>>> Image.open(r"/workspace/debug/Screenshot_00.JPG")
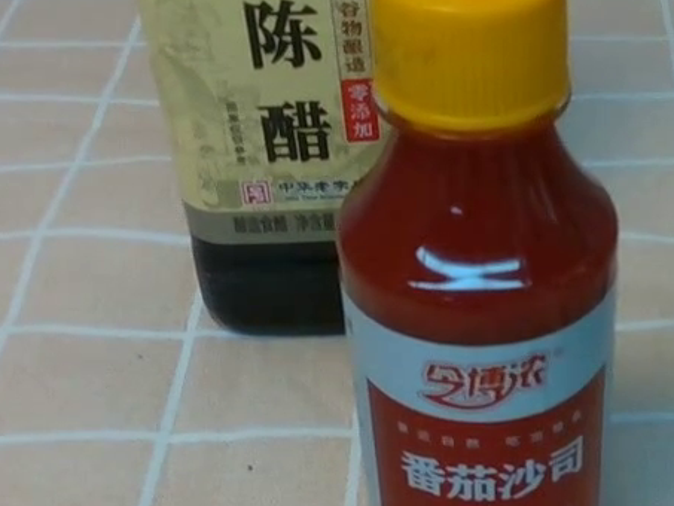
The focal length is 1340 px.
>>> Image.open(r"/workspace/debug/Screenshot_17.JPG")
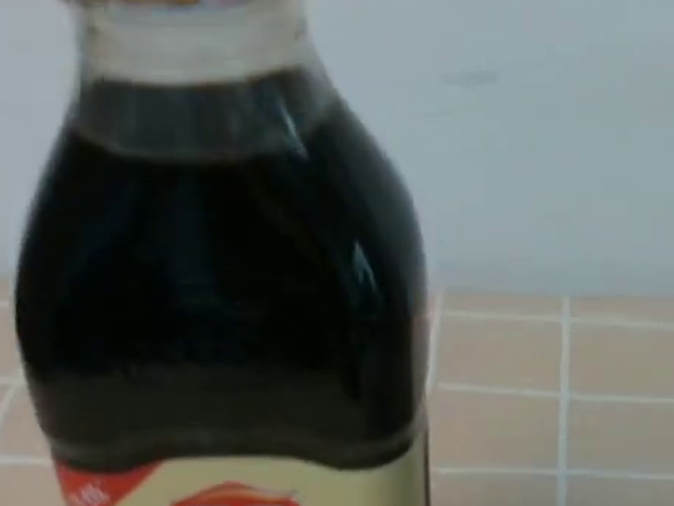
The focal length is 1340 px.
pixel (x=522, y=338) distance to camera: 50 centimetres
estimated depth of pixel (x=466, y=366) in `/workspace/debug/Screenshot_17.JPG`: 48 centimetres
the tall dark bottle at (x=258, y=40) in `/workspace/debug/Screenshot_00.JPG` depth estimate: 30 centimetres
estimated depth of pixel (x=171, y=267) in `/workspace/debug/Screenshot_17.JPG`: 20 centimetres
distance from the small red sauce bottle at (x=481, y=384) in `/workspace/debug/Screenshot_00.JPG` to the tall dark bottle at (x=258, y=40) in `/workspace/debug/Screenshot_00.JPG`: 12 centimetres
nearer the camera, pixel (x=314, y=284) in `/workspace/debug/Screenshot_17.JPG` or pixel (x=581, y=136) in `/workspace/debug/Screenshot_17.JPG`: pixel (x=314, y=284) in `/workspace/debug/Screenshot_17.JPG`
